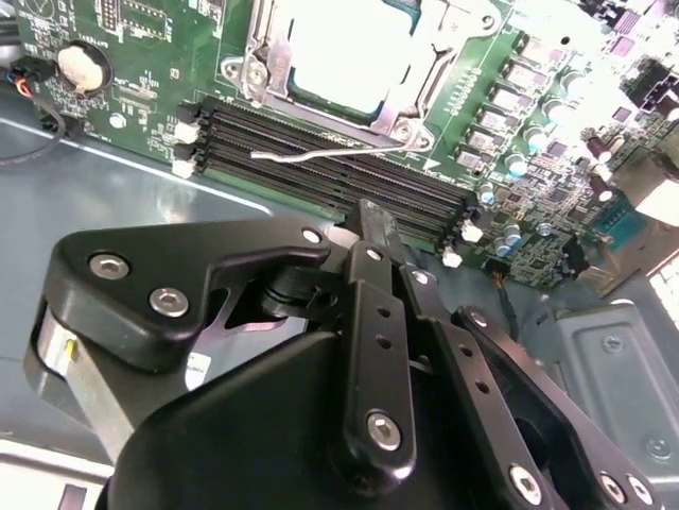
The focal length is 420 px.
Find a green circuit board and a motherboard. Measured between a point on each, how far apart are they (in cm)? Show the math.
Green circuit board: at (166, 47), depth ≈ 18.7 cm
Motherboard: at (489, 119), depth ≈ 18.5 cm
Difference across the image ≈ 14.8 cm
Depth difference = 18.7 − 18.5 = 0.2 cm
Distance = √(difference across the image² + depth difference²) = √(14.8² + 0.2²) = 14.8 cm
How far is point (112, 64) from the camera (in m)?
0.195
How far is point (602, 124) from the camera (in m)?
0.187
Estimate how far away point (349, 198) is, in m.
0.229
